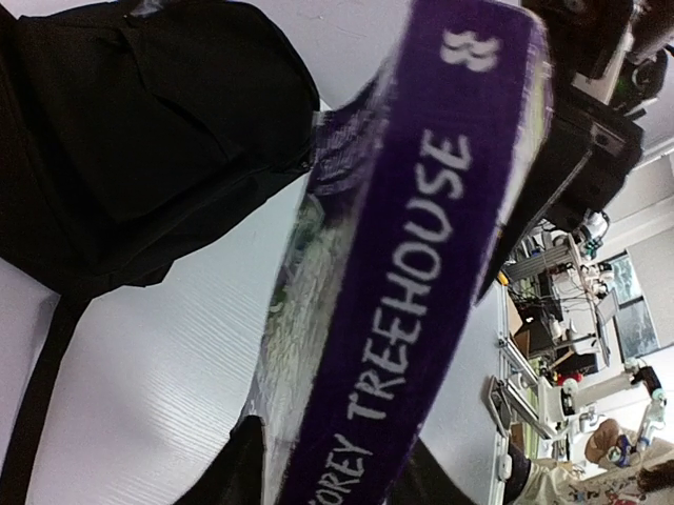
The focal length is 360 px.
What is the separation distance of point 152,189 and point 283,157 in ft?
0.52

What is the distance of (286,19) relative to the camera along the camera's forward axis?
601mm

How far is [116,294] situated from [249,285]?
0.505ft

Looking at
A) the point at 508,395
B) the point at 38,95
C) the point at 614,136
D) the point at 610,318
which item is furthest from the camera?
the point at 610,318

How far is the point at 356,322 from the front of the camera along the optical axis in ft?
0.16

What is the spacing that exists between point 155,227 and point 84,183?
6.7cm

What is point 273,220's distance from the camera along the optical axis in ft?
1.53

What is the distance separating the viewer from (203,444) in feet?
0.95

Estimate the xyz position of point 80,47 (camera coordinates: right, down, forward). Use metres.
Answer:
(-0.247, -0.198, 0.261)

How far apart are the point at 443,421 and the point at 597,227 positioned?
1749 millimetres

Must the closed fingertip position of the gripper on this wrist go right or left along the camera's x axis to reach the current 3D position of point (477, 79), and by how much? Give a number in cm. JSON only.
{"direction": "right", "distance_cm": 2.0}

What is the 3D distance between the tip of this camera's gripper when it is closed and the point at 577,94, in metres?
0.16

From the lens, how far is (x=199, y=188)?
298mm

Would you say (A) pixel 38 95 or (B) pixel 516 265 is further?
(B) pixel 516 265

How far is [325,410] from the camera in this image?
50mm

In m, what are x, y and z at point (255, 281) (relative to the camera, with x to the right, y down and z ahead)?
(-0.085, 0.041, 0.411)

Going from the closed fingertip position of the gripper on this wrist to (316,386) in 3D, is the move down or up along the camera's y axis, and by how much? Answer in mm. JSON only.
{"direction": "up", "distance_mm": 31}

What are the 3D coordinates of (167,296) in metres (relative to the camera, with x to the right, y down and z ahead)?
(-0.158, 0.050, 0.328)

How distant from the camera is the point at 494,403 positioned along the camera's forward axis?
686 millimetres

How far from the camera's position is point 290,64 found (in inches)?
17.68

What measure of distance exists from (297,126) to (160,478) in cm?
41.1

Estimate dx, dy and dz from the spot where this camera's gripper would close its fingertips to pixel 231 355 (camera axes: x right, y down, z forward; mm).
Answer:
(-101, 62, 259)

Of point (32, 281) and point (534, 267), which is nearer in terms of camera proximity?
point (32, 281)

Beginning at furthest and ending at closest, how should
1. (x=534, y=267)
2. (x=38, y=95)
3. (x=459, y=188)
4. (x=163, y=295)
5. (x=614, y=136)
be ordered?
(x=534, y=267), (x=163, y=295), (x=38, y=95), (x=614, y=136), (x=459, y=188)

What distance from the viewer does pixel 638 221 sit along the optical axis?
4.16m

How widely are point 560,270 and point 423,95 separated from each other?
11.605 feet

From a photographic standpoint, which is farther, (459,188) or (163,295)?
(163,295)
